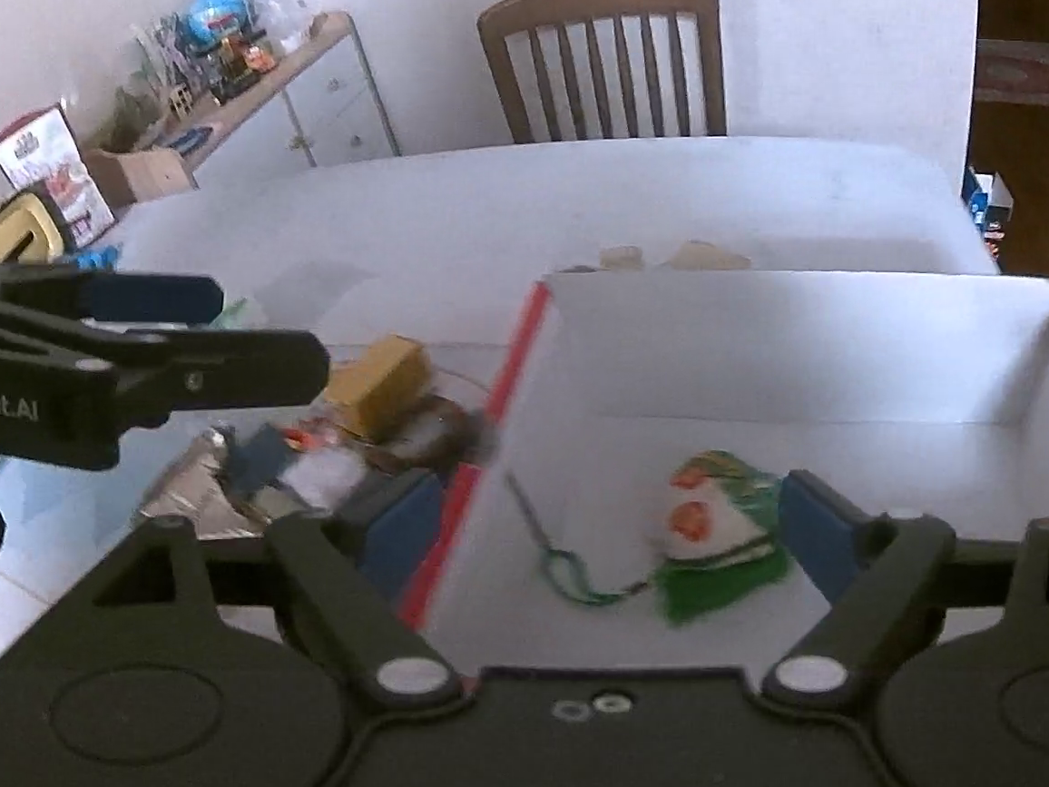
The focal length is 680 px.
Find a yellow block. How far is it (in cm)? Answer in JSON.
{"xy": [384, 382], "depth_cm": 43.1}
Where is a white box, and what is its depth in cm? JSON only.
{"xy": [964, 402], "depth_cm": 34.9}
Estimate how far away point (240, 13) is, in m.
1.18
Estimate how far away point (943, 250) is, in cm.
48.0
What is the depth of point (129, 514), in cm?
41.7
